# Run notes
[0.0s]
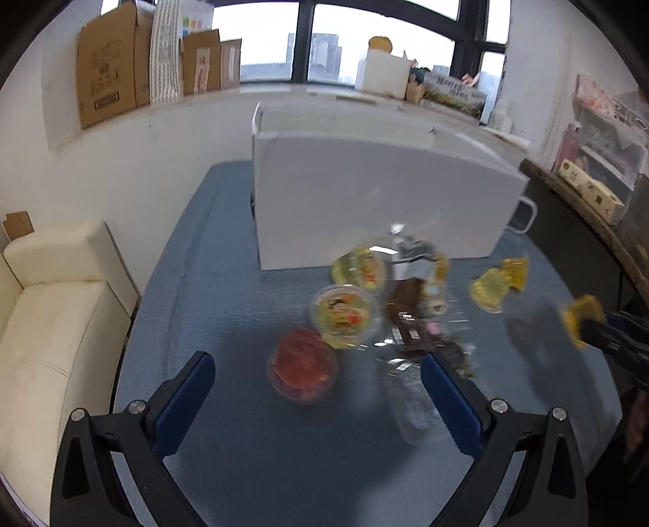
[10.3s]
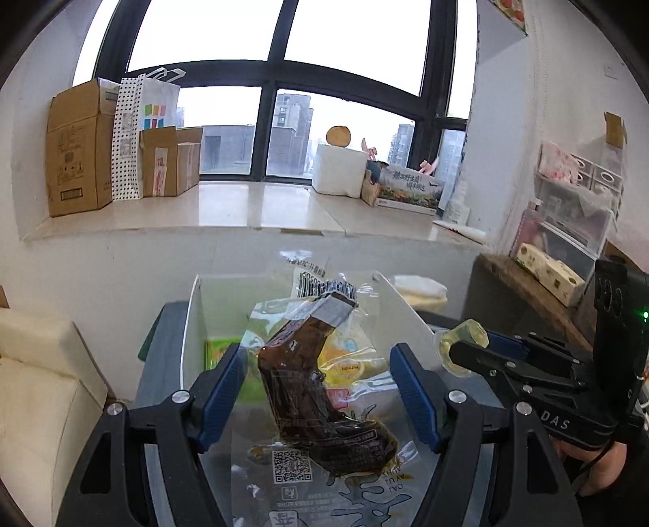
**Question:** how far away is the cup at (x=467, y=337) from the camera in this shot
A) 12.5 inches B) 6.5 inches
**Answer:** B)

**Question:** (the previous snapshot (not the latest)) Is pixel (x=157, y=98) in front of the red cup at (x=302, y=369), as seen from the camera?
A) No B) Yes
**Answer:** A)

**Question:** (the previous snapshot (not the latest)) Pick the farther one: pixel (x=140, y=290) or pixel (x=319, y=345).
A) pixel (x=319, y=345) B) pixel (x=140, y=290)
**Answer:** B)

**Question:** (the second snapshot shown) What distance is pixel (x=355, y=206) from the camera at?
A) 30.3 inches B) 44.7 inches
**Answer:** A)

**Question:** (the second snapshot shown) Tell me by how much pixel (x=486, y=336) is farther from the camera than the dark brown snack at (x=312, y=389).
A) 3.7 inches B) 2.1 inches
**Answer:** B)

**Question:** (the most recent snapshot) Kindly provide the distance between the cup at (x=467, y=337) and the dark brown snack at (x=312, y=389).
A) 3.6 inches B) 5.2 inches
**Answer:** B)

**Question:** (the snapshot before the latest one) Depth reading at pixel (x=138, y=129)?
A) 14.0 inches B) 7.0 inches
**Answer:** A)

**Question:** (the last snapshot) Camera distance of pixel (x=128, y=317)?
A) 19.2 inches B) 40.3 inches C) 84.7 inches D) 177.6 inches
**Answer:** A)

